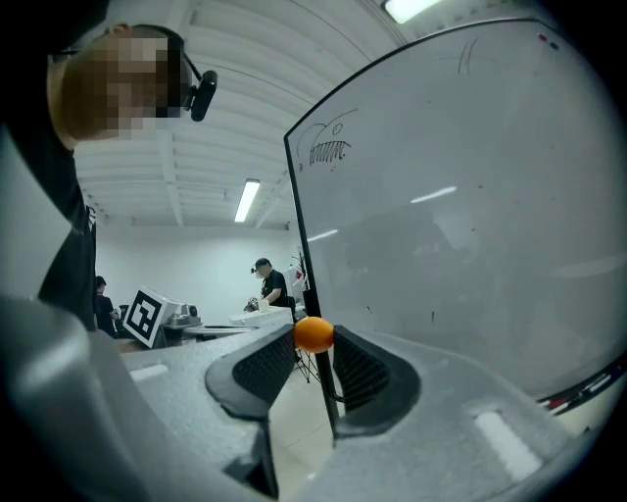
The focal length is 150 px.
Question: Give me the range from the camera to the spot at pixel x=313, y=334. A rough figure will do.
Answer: ~10 centimetres

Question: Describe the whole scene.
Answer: A gripper with two dark, ridged fingers is in the foreground of a bright room with a white ceiling and strip lights. A person with a blurred face leans in on the left, and more people are in the background. A big board with a few marks on it fills the right side.

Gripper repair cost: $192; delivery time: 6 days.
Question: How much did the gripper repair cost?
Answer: $192

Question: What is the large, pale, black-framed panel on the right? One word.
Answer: Whiteboard

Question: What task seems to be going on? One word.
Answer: Grasping

